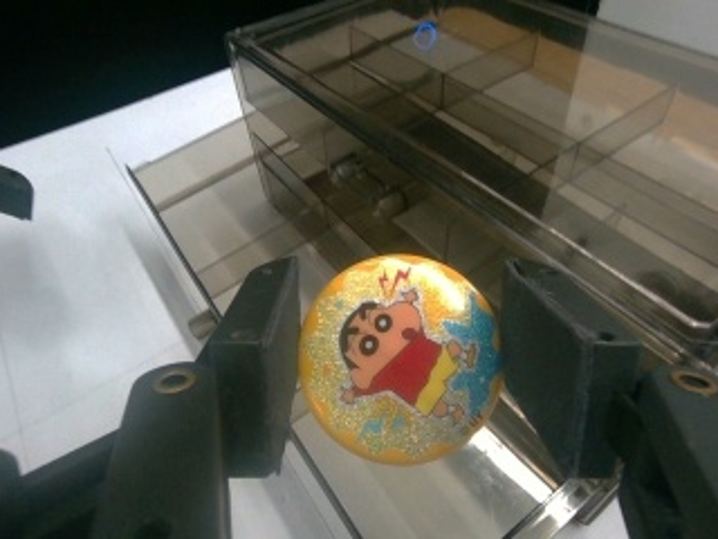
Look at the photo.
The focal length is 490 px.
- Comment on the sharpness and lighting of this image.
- The image is somewhat soft and grainy, with dim areas at the top and bright reflections on the shiny surfaces.
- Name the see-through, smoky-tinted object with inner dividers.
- A plastic drawer organizer
- does the point at (281, 142) exceed 40 cm in distance from the camera
- no
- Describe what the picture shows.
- A dark gripper holds a round, glittery cartoon badge in front of a transparent tinted organizer with an open drawer on a white surface.
- Does the point at (698, 346) lie beyond 20 cm of the camera?
- no
- Say which is nearer to the lens: the point at (382, 142) or the round orange badge at (400, 358).
- the round orange badge at (400, 358)
- how far is it the round orange badge at (400, 358) to the point at (169, 304)
Measure in centimetres.
- 20.3 cm
